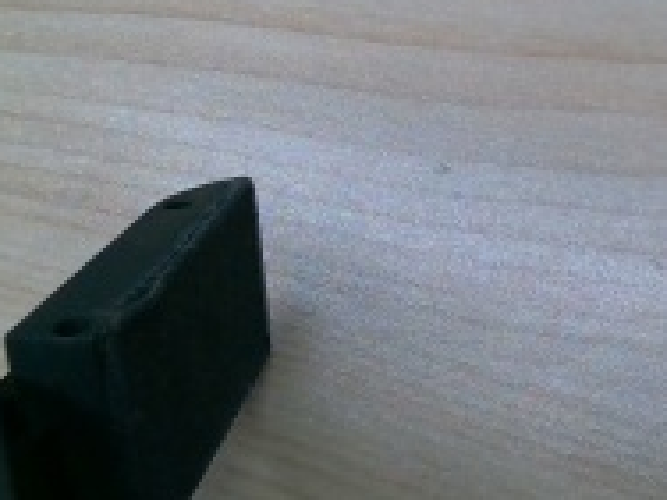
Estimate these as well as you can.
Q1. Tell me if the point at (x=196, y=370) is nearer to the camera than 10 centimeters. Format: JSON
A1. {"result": true}

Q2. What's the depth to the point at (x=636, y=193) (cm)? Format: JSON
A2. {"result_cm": 10.5}

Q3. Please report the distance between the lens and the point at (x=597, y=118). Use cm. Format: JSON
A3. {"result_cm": 11.1}

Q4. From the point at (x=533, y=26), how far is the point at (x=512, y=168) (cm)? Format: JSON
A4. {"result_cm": 2.7}

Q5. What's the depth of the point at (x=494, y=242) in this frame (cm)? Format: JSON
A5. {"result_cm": 10.6}

